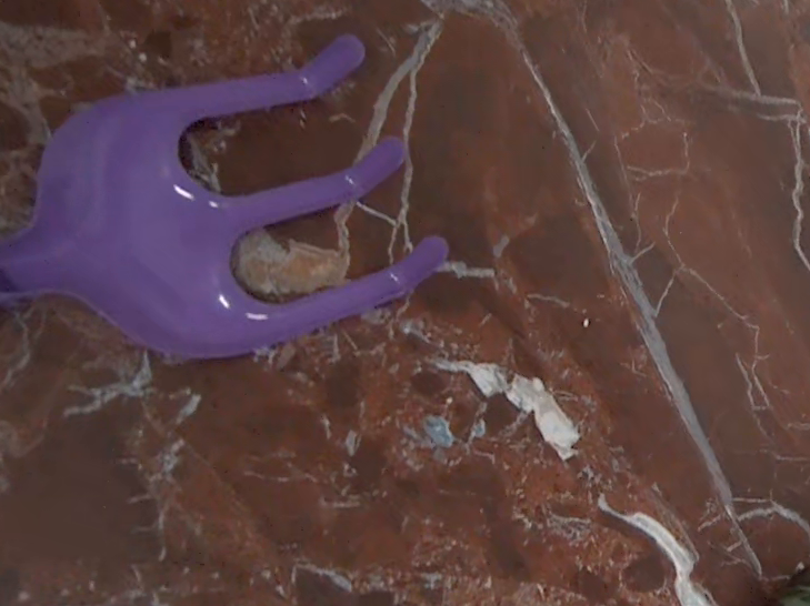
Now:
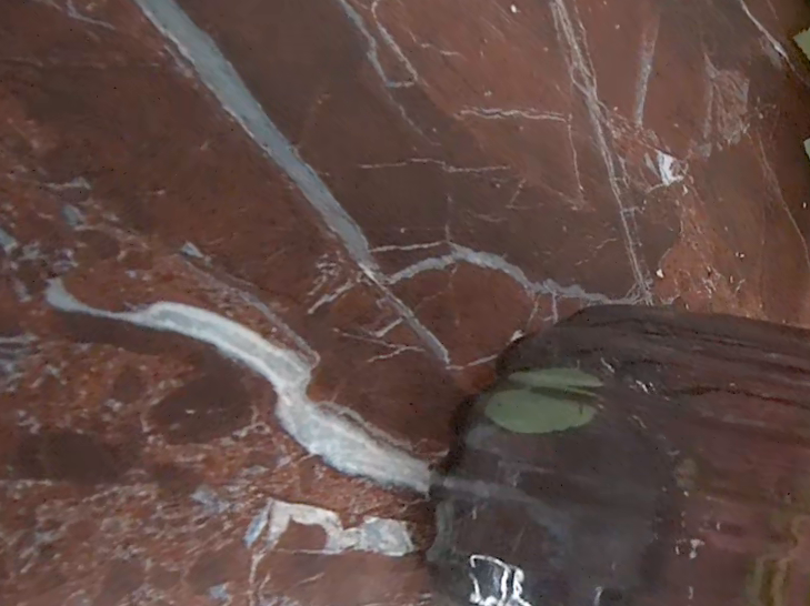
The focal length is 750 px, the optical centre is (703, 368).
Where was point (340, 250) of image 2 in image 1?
[718, 497]
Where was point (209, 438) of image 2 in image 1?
[644, 591]
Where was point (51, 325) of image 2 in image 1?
[596, 516]
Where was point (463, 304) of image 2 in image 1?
[774, 540]
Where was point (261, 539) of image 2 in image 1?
out of view
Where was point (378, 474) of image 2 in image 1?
out of view
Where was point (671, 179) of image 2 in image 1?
out of view
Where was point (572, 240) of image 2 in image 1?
out of view
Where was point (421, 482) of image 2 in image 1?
out of view
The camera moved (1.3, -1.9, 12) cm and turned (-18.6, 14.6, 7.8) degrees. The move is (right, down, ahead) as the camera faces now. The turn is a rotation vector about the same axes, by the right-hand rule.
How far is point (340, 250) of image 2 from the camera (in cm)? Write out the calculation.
Match in image 1: (718, 497)
Lens distortion: small
With the camera's turn undone = (718, 497) rotated by (18.6, -14.6, -7.8) degrees = (524, 261)
Shift in x = 524 - 340 = 184 px
Pixels from centre = 524 - 703 = -179 px
Depth = (focal length * move right - pixels from centre * move ahead) / shift = (750 * 1.3 - (-179) * 12) / 184 = (975 - (-2148)) / 184 = 3123 / 184 = 17.0 cm
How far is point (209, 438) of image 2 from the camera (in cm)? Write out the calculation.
Match in image 1: (644, 591)
Lens distortion: small, but non-square pixels can throw off triangulation
Estimated depth ≈ 15.2 cm
